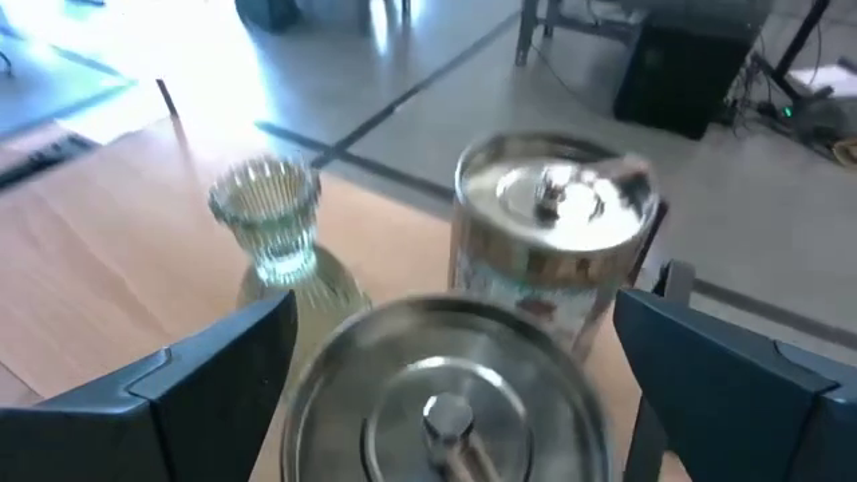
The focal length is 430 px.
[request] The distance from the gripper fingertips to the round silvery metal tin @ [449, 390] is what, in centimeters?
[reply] Distance is 1.9 centimeters.
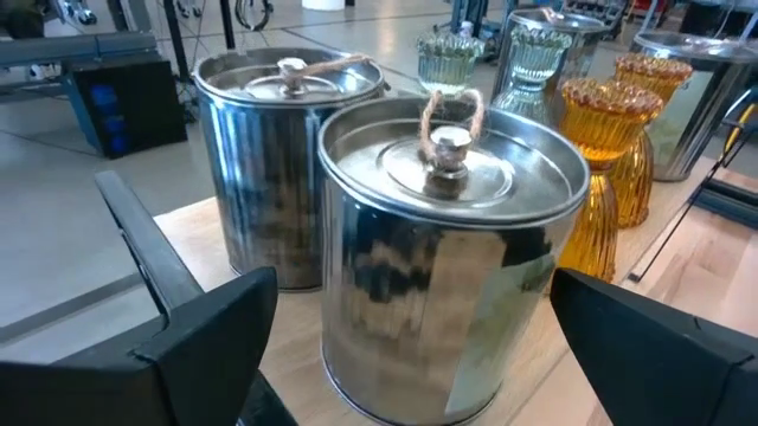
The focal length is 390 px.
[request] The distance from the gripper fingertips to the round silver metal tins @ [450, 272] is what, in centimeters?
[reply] Distance is 1.4 centimeters.
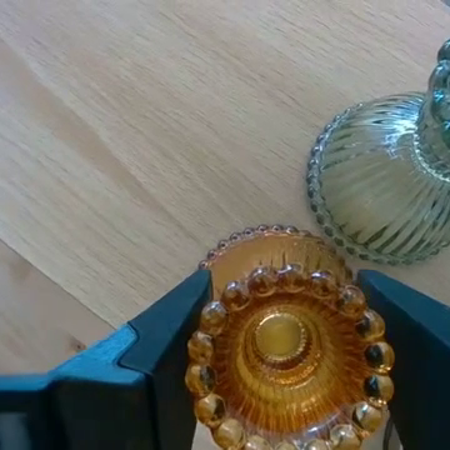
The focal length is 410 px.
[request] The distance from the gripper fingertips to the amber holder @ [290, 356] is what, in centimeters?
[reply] Distance is 3.1 centimeters.
